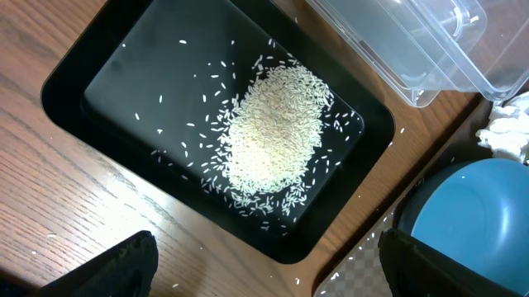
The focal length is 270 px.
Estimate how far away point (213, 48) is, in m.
0.258
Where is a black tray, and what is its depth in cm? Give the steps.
Position in the image: (127, 64)
Opposite edges: (93, 19), (358, 184)
Apparent size = √((358 − 93)² + (184 − 19)²) = 312 px
True size ≈ 27.7 cm
Depth = focal length × true size ÷ apparent size = 270 × 27.7 ÷ 312 = 24.0 cm
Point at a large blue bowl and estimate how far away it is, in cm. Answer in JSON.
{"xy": [471, 225], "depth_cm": 34.9}
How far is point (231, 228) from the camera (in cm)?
26.5
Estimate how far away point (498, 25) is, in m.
0.283
